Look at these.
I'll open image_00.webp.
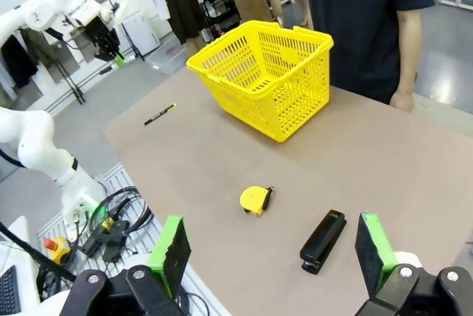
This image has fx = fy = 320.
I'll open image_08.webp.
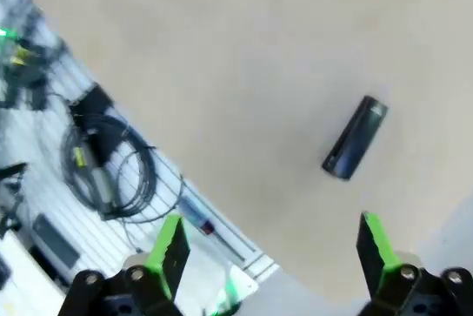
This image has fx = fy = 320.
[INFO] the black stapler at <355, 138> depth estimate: 39cm.
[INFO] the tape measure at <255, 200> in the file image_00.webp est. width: 6cm.
